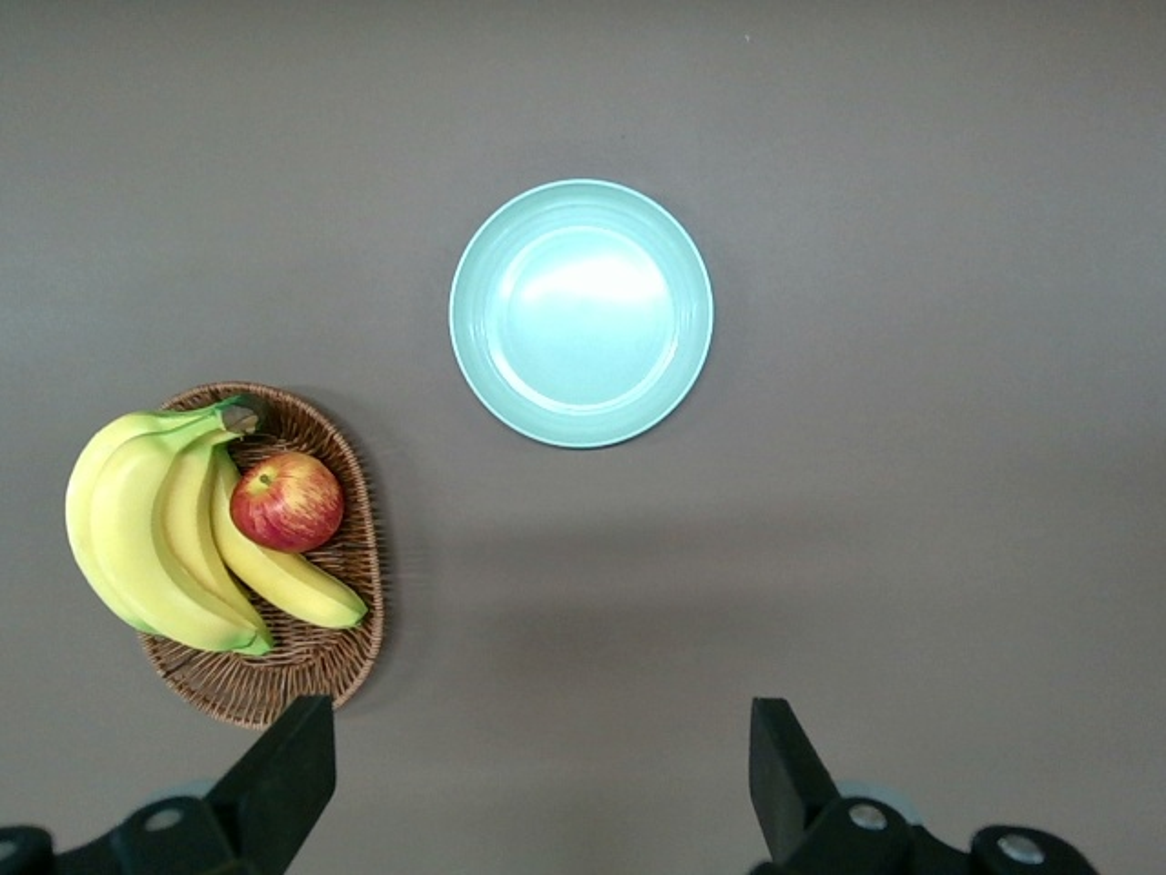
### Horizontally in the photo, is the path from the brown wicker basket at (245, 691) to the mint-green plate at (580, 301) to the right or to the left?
right

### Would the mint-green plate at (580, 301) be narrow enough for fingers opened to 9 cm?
no

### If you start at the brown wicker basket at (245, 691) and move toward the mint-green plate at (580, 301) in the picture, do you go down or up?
up

